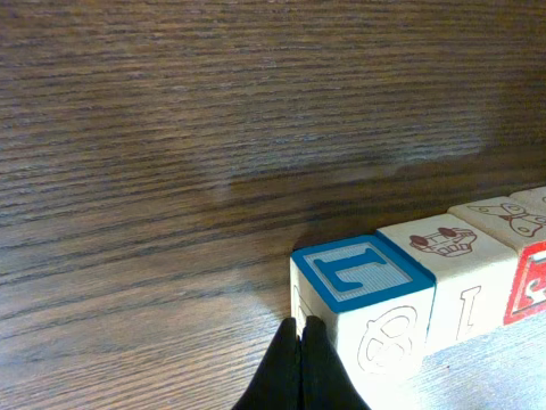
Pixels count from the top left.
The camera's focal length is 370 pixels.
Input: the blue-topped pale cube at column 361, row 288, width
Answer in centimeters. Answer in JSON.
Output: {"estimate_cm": 4.0}
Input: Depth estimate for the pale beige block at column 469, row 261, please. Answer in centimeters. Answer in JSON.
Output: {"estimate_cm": 10.3}
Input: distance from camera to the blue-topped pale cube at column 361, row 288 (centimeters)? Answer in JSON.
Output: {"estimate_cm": 9.5}
